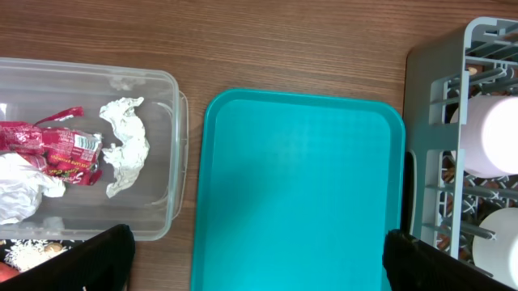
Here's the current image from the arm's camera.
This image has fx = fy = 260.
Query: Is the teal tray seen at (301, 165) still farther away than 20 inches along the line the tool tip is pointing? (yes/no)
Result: no
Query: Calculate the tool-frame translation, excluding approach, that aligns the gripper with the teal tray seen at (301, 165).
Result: 2.5 inches to the right, 5.1 inches down
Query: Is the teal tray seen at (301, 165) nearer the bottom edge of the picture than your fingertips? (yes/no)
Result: no
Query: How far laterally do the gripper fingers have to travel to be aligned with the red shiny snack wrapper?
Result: 10.5 inches to the left
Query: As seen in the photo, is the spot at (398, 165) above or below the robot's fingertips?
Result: above
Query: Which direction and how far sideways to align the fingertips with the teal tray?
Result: 2.5 inches to the right
